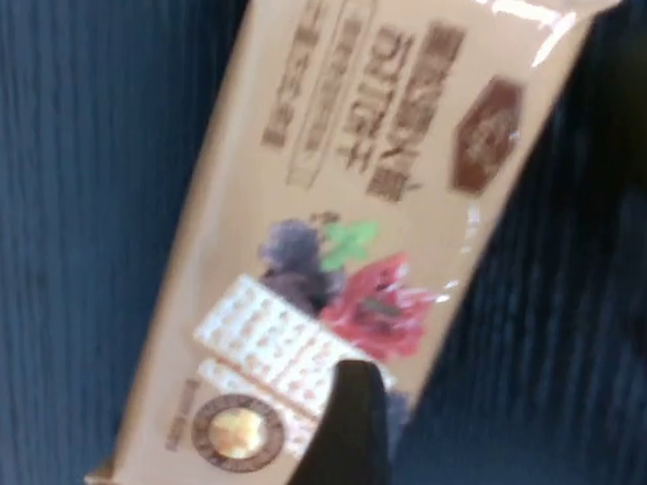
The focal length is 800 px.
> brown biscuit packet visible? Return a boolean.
True
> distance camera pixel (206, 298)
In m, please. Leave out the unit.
0.14
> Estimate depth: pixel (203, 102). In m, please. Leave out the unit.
0.15
